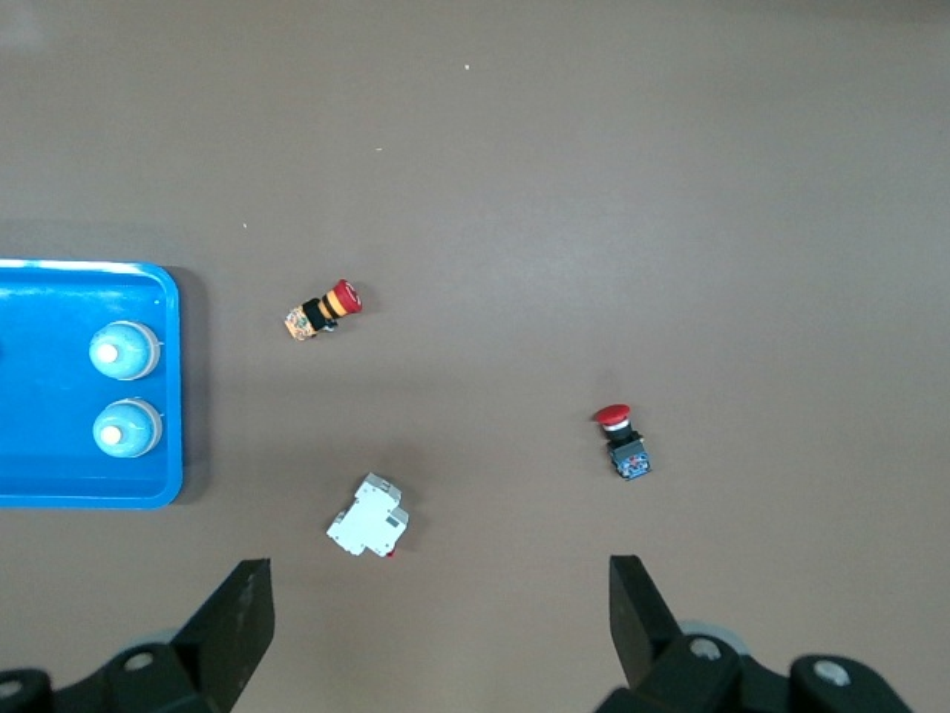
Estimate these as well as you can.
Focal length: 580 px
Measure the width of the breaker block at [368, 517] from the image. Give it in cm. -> Maybe 6.4 cm.
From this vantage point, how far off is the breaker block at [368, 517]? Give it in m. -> The camera is 0.616 m from the breaker block at [368, 517].
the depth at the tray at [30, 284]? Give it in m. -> It's roughly 0.617 m from the lens.
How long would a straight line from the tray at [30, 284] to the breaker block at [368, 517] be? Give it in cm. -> That's roughly 44.6 cm.
